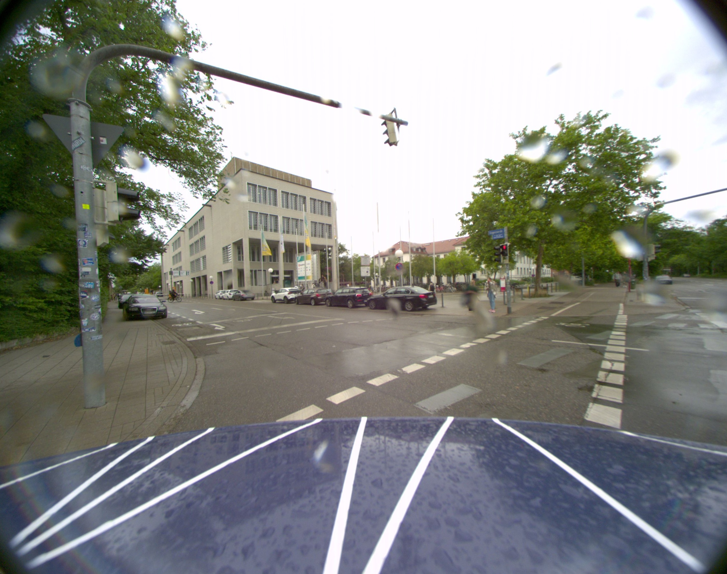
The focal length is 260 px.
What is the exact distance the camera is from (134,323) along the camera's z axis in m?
14.5

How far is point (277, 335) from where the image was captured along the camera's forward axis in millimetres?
9127

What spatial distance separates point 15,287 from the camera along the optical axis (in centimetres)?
790

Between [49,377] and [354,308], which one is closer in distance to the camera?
[49,377]

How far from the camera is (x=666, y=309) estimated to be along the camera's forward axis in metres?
11.7

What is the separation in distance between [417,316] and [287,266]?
130ft

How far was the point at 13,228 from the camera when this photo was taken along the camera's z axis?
339 inches

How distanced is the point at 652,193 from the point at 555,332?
1278 centimetres

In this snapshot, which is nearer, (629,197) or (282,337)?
(282,337)

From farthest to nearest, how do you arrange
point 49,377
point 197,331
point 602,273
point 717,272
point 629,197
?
point 717,272
point 602,273
point 629,197
point 197,331
point 49,377

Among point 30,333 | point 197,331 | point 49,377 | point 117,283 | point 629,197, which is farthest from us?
point 117,283

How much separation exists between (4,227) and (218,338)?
796 cm

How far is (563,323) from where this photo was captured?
8792mm

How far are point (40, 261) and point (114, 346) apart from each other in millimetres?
3669

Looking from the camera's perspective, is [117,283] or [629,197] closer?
[629,197]

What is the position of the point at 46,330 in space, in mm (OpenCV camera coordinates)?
(-11093, 1427, 8901)

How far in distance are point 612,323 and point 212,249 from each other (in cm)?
5670

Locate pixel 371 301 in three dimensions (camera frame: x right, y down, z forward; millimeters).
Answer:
(405, 740, 16371)

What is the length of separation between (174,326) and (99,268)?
3.97m

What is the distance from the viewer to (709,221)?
56.5 meters

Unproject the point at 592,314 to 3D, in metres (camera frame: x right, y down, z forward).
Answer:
(9.40, 1.03, 10.55)

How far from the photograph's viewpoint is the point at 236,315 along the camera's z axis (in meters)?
15.9

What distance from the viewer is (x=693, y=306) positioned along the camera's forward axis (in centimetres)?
1226
